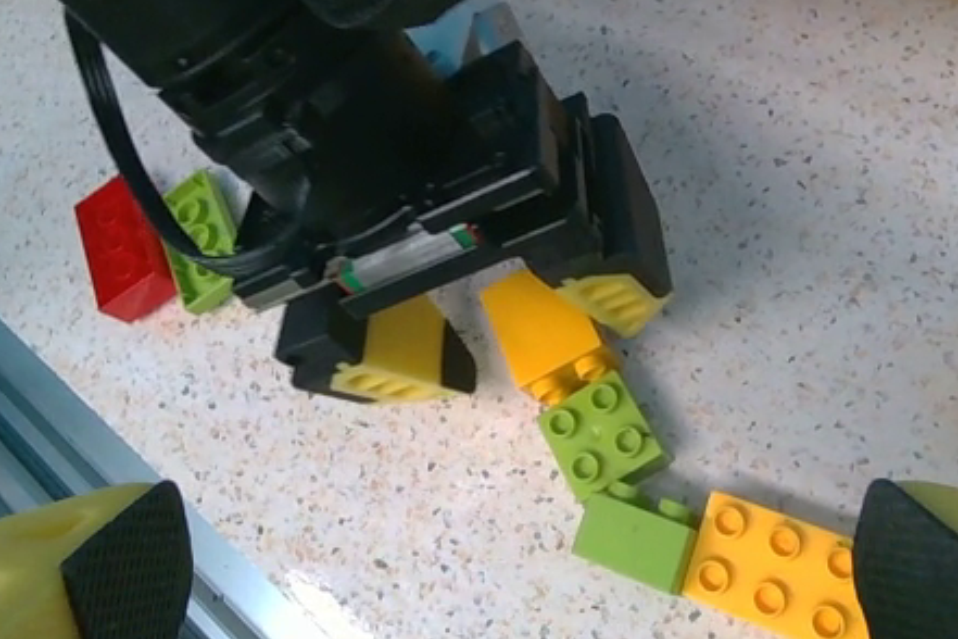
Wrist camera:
Input: To set a cup down as far from the red lego located at [127, 264] as possible, which side of the image should it go on, left or right?
Output: right
Input: If the gripper and the red lego located at [127, 264] were listed in the camera's left-to-right order, would the red lego located at [127, 264] come first?
Output: yes
Input: If a loop walks image rows from top to bottom, which of the red lego located at [127, 264] or the green stud brick located at [600, 437] does it hit last?
Output: the green stud brick
